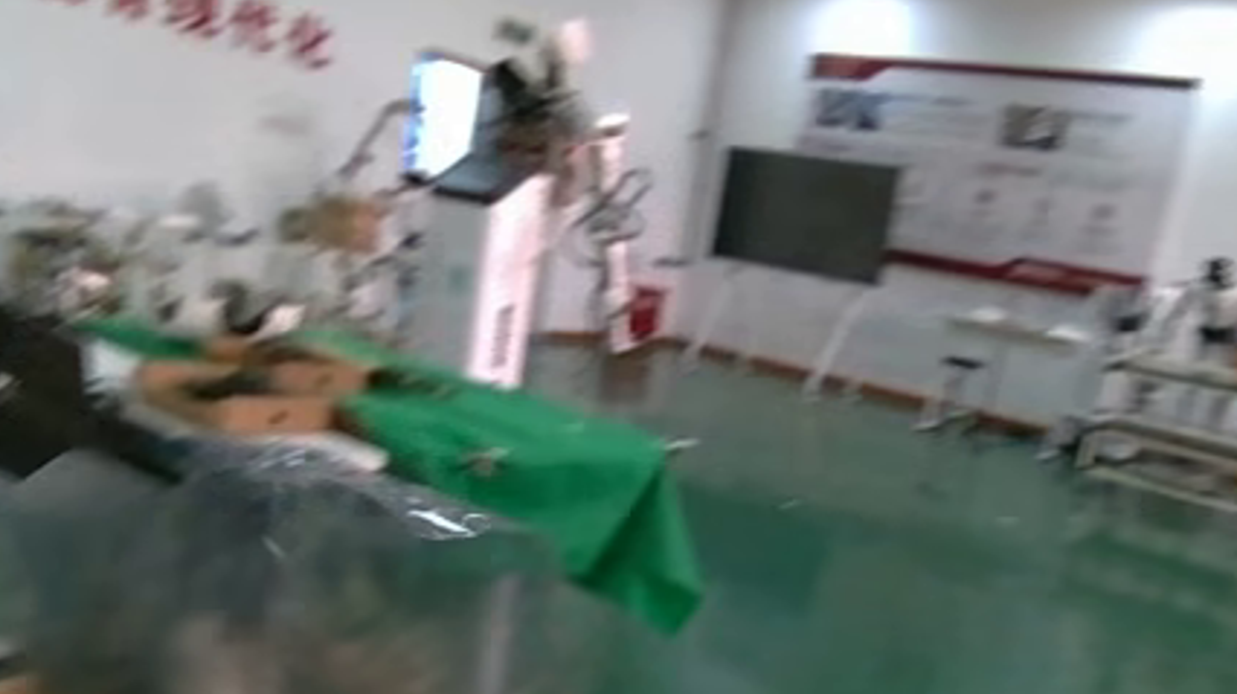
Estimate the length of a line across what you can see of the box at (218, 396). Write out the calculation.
Physical size ≈ 29.6 cm
Opposite edges: (137, 373), (323, 428)
Size in pixels = √((323 − 137)² + (428 − 373)²) = 194 px
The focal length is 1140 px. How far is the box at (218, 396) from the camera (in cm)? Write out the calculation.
Distance = focal length × physical size ÷ size in pixels = 1140 × 29.6 ÷ 194 = 173.9 cm
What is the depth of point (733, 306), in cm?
907.2
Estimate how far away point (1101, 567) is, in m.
5.323
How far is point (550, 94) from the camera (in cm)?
336.2
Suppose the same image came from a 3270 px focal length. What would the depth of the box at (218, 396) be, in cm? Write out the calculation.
Distance = focal length × physical size ÷ size in pixels = 3270 × 29.6 ÷ 194 = 498.9 cm
